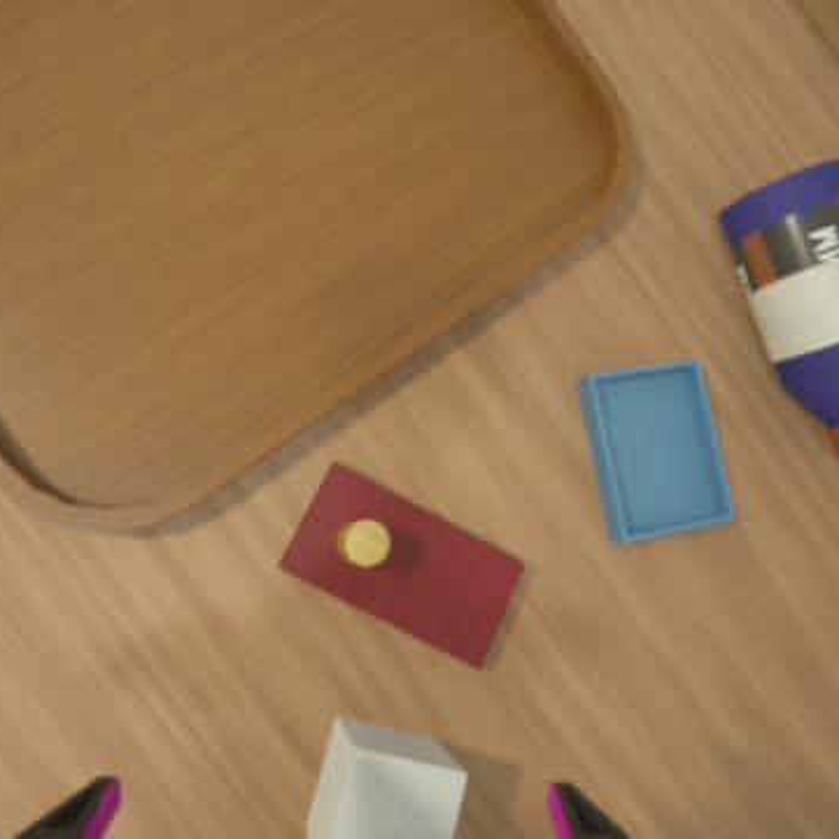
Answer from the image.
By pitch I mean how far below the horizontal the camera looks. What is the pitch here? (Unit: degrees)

73 deg

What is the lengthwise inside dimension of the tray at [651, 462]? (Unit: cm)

6 centimetres

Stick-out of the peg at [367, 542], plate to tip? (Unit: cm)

2 centimetres

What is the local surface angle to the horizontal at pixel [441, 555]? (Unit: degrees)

0 deg

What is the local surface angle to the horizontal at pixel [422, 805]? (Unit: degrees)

0 deg

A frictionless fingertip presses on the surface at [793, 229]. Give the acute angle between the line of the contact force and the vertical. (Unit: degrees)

49 deg

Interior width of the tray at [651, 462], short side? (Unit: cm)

5 centimetres

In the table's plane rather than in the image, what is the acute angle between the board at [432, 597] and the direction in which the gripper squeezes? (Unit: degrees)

26 deg

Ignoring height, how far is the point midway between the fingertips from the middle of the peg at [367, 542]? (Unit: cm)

5 centimetres

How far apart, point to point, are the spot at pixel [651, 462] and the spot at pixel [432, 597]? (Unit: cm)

11 centimetres

